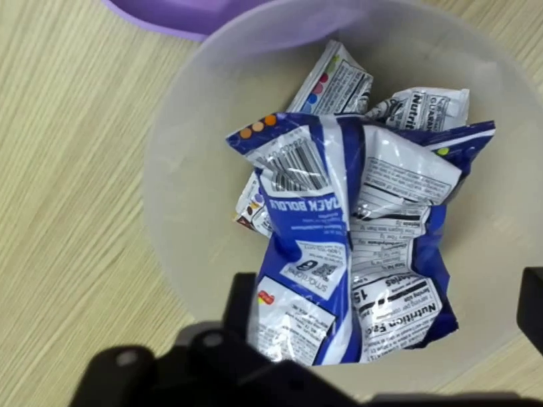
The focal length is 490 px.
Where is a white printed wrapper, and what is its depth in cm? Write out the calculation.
Location: (424, 108)
Edges: (375, 106), (467, 111)
Span in pixels = sqrt((467 - 375)^2 + (111 - 106)^2) = 92 px
Physical span ≈ 4.8 cm
Distance = focal length * physical span / span in pixels = 490 * 4.8 / 92 = 25.6 cm
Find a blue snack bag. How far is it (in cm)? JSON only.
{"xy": [303, 148], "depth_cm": 21.4}
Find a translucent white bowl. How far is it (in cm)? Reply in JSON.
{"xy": [410, 42], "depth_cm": 27.4}
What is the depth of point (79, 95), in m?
0.333
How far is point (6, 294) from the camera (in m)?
0.421
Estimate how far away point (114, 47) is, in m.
0.314
